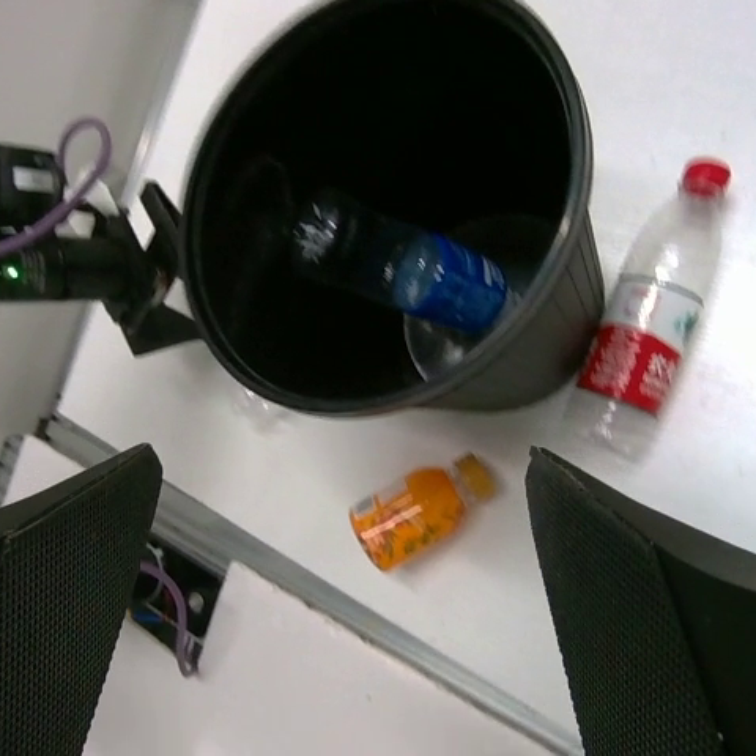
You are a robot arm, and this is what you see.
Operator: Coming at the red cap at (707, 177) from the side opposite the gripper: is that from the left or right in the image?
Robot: right
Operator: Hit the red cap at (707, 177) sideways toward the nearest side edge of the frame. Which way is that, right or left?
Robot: right
